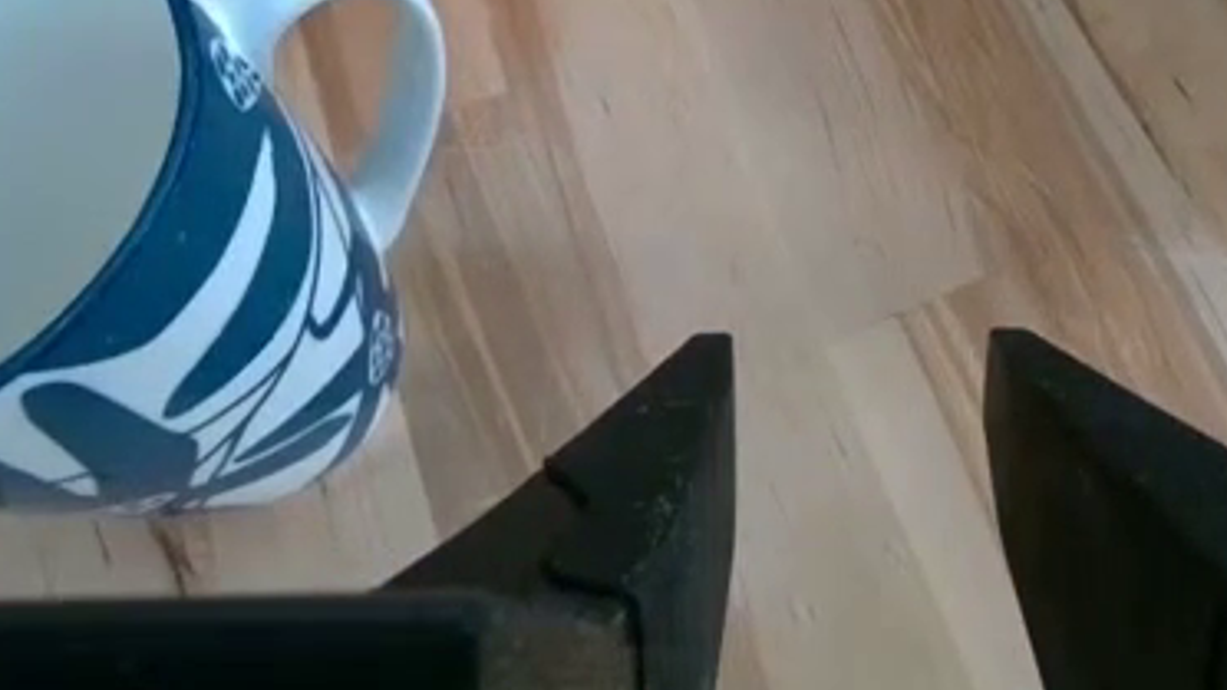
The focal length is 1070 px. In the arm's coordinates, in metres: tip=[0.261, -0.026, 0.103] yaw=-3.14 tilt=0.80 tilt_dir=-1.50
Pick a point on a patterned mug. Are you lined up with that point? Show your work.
Patterned mug: at (18, 87)
Spot straight below the gripper: (867, 537)
Gap right in the image ≈ -0.133 m
Gap up in the image ≈ 0.057 m
Image right, in the arm's axes = (cos(yaw), sin(yaw)) = (cos(-3.14), sin(-3.14)) = (-1.000, -0.002)
Image up, in the arm's axes = (-sin(yaw), cos(yaw)) = (0.002, -1.000)
Move = gap right × image right + gap up × image up = -0.133 × (-1.000, -0.002) + 0.057 × (0.002, -1.000) = (0.133, -0.057) m
New position = tip + move = (0.261, -0.026) + (0.133, -0.057) = (0.394, -0.083) m
Length of the move = √(0.133² + (-0.057)²) = 0.145 m
Lined up (within 0.02 m)? 0.145 ≥ 0.02, so no
